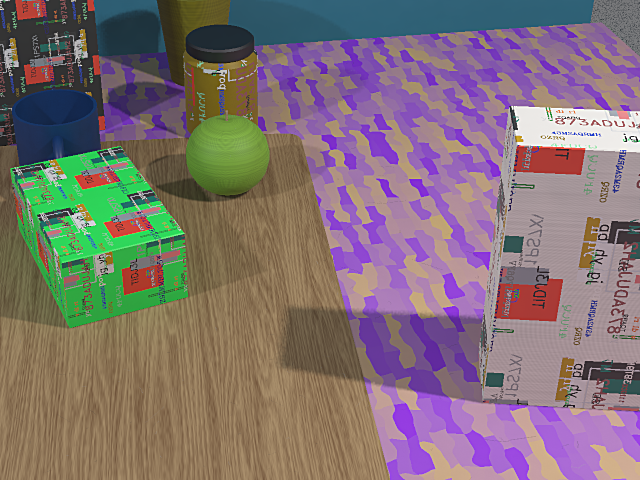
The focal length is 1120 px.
Checking: how far is the box seen at (99, 235) from my camera right now? Use centimetres.
92.7 cm
Work out how far the jar seen at (220, 74) is from the camera's viewpoint. Use centimetres.
115.3 cm
Is the spot at (9, 154) further back in the scene than the spot at (121, 297)? (Y/N)
Y
At what distance from the camera does the spot at (610, 103) appear? Use centimetres.
130.9 cm
Along the viewing direction, how far away is the spot at (147, 167)? Use centimetres.
115.9 cm
How far from the box seen at (99, 235) is the jar seen at (220, 74)? Use centimetres.
29.1 cm
